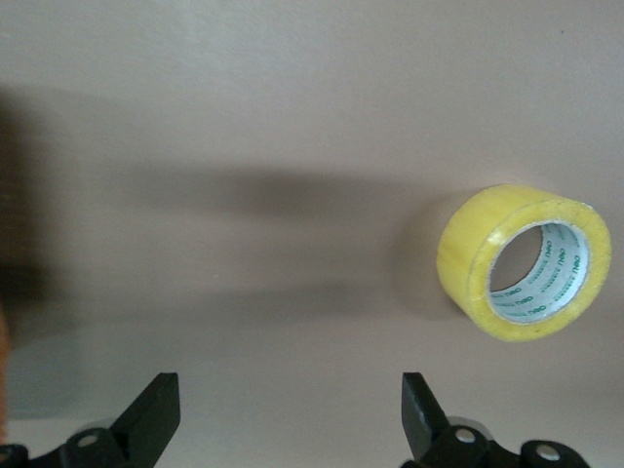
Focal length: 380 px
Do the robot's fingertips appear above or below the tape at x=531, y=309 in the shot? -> below
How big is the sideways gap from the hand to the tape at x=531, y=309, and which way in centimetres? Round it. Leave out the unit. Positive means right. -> 18
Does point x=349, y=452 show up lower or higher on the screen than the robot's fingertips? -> lower
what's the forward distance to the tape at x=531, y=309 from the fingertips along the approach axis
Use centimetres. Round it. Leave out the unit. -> 13
